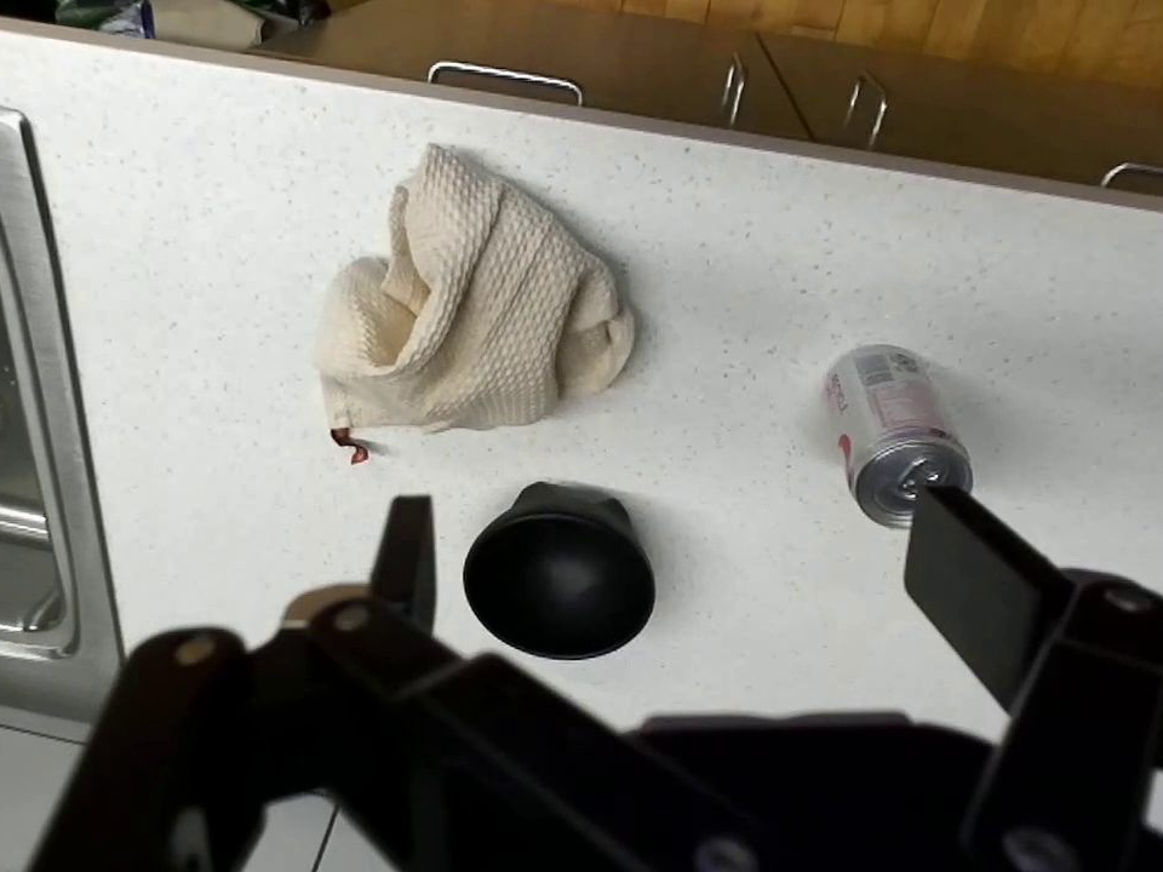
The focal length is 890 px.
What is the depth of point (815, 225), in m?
0.475
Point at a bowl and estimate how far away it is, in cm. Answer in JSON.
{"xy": [560, 586], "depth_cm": 59.4}
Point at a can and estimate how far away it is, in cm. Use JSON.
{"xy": [889, 419], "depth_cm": 44.2}
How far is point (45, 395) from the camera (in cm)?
62.0
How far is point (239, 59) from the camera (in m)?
0.496
